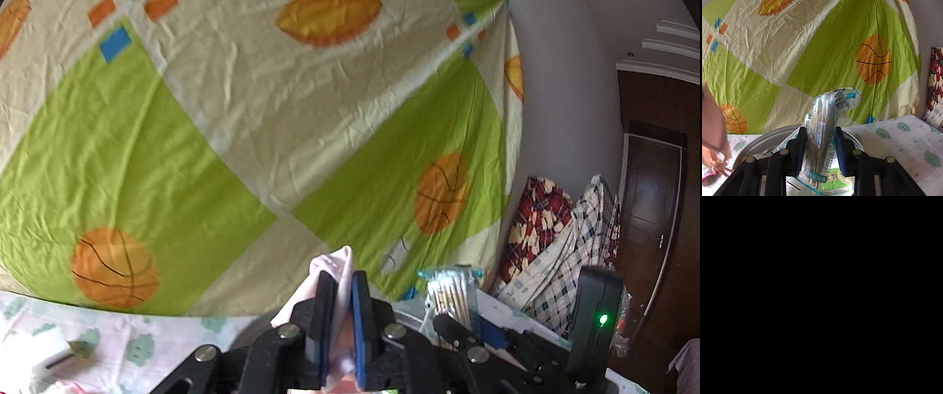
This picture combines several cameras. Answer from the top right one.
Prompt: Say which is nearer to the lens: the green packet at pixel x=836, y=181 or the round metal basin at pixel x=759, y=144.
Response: The green packet.

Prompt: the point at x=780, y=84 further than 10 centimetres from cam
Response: Yes.

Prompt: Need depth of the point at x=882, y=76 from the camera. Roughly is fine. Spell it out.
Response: Thirty-four centimetres.

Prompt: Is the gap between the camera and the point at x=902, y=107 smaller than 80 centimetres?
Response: Yes.

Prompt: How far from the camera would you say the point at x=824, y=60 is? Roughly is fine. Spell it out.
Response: Thirty-two centimetres.

